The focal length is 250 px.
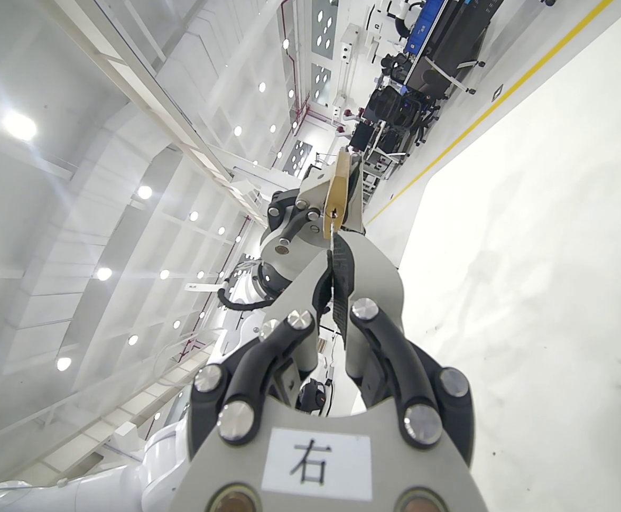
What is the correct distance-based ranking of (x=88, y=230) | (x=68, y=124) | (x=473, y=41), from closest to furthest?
(x=473, y=41)
(x=68, y=124)
(x=88, y=230)

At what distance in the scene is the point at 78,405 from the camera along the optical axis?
4.385m

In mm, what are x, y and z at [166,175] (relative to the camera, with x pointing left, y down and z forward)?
(2510, -1434, 4430)

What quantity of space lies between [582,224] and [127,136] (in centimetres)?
467.6

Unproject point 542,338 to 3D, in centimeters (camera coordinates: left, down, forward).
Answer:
(-18.7, 6.7, 18.9)

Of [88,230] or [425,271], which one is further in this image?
[88,230]

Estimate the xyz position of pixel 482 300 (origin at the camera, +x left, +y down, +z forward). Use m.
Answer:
(-0.196, 0.050, 0.275)

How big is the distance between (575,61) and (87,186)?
4.574m

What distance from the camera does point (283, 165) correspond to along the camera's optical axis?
6989 millimetres

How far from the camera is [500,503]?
0.171m

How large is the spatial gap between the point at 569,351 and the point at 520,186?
7.66 inches

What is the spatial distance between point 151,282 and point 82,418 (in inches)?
109.51

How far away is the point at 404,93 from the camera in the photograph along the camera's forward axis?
378.2cm

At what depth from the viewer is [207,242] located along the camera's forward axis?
648.0cm

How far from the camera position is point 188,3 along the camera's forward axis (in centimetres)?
349.6

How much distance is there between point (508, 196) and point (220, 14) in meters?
5.650

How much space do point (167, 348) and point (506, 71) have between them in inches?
308.91

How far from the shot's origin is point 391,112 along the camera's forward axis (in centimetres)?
393.3

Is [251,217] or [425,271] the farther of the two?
[251,217]

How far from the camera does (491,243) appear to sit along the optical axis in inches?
11.50

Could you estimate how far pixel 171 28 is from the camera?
346.3 centimetres

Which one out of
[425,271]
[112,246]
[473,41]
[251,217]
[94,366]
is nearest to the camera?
[425,271]
